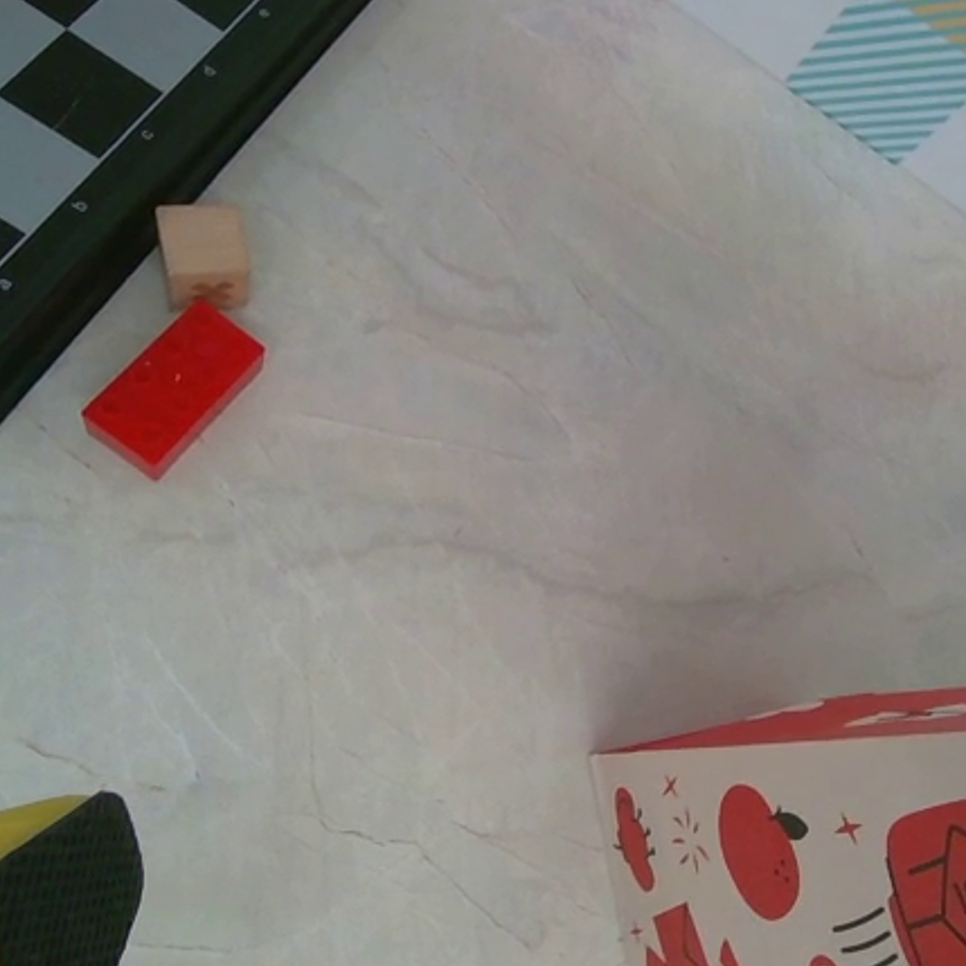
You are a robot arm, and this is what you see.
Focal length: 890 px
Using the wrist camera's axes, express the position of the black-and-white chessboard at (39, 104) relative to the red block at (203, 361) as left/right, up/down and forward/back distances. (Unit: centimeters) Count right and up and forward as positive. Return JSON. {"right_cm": -5, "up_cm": 9, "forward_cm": -2}
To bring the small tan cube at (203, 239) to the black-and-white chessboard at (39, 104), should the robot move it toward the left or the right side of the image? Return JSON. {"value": "left"}
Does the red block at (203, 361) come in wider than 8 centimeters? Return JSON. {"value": false}
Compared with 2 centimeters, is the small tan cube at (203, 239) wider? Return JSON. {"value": true}
